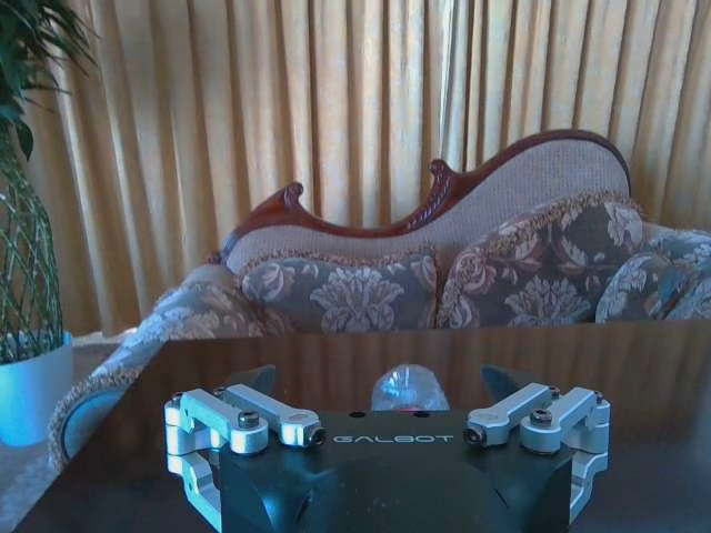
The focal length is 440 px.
- What's the distance to the spot at pixel (153, 275) from the camera position?
- 2.24 m.
- What depth would a depth sensor at the camera report for the bottle seen at (410, 389)?
- 0.35 m.
- In terms of distance from the camera, does the spot at pixel (61, 395) exceed the spot at pixel (246, 209)?
- No.
- Where along the depth axis is the spot at pixel (186, 31), counting from the camera?
- 1.95 m.
- The spot at pixel (197, 265) nearer to the lens than the spot at pixel (489, 268)?
- No.
- In the actual world, the spot at pixel (153, 275) is how far from the bottle seen at (410, 389)?
- 2.18 m.
- Is the spot at pixel (617, 108) more than 4 m from where the picture was taken?
- No.
